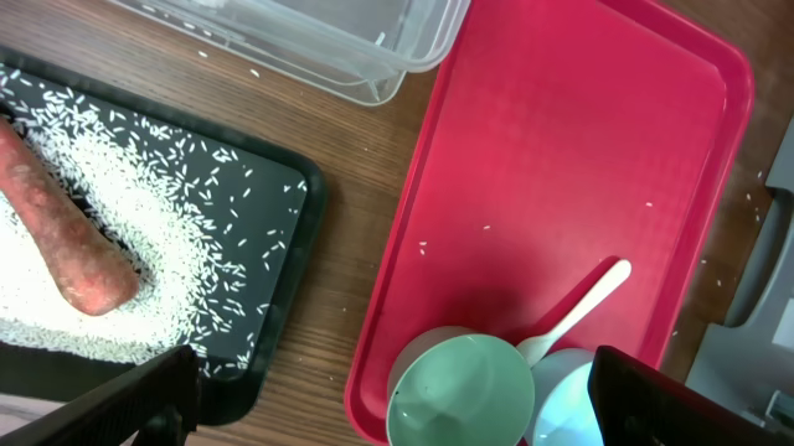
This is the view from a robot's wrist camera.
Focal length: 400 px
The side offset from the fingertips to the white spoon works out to 120 millimetres to the right.
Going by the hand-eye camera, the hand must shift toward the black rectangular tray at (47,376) down.
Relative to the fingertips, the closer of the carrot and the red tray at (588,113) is the carrot.
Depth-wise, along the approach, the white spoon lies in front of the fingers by 198 millimetres.
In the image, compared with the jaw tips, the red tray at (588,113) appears higher.
